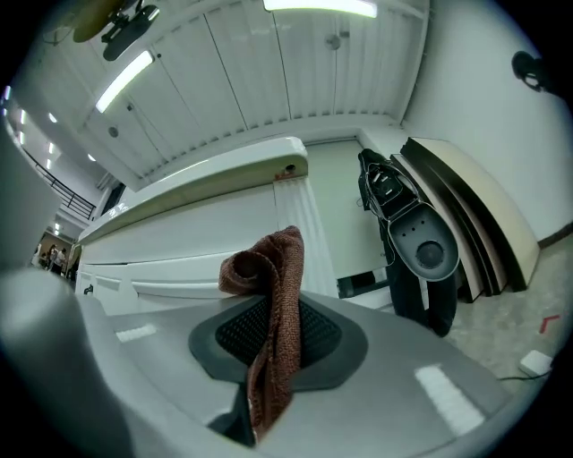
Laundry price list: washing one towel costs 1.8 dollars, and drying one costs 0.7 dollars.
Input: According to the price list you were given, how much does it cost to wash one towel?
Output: Washing one towel costs 1.8 dollars.
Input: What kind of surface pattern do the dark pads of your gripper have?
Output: A fine grid of small bumps or holes.
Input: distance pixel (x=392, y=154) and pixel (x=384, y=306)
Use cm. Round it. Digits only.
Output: 169
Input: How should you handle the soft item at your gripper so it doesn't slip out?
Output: Pinch a thick fold firmly.
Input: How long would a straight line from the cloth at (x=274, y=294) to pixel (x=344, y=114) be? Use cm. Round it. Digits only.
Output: 270
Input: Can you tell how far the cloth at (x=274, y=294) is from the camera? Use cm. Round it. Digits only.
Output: 9
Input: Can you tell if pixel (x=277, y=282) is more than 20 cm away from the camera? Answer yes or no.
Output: No
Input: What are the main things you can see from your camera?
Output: Cloth, gripper, white furniture, leaning panels, ceiling lights.
